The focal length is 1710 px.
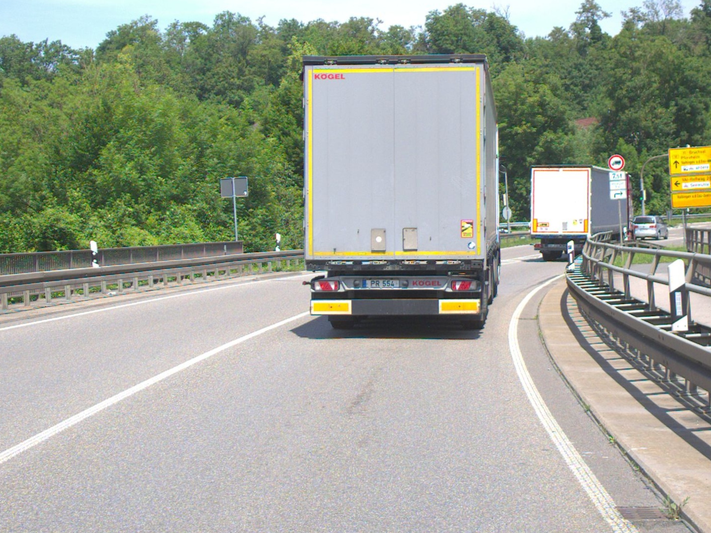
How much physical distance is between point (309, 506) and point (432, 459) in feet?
6.93

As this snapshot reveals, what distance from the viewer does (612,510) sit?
31.4 feet

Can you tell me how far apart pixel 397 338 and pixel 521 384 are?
696 cm

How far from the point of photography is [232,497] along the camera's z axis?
9858mm

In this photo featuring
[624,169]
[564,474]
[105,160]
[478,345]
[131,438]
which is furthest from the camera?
[624,169]

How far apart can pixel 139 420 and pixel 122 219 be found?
37506 mm

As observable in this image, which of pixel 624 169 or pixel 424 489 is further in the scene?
pixel 624 169

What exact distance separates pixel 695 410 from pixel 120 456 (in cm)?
476

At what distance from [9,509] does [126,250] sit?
105 feet

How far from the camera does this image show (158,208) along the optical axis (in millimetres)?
54642

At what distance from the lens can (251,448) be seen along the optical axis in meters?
12.1

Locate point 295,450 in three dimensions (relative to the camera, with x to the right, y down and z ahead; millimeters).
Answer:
(-429, 1300, 12131)

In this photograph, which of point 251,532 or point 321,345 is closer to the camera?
point 251,532

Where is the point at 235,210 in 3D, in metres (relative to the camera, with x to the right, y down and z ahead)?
(-4.05, -1.88, 57.80)

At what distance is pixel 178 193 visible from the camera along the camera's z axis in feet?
184

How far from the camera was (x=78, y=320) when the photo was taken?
2787cm

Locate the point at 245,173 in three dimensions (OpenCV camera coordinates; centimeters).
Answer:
(-384, -324, 5953)

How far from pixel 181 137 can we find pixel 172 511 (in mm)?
47622

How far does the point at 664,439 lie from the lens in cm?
1214

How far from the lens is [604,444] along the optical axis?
12.5m

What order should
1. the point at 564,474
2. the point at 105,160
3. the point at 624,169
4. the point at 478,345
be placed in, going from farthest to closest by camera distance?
the point at 624,169
the point at 105,160
the point at 478,345
the point at 564,474

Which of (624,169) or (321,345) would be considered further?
(624,169)

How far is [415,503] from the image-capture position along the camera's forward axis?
975 centimetres
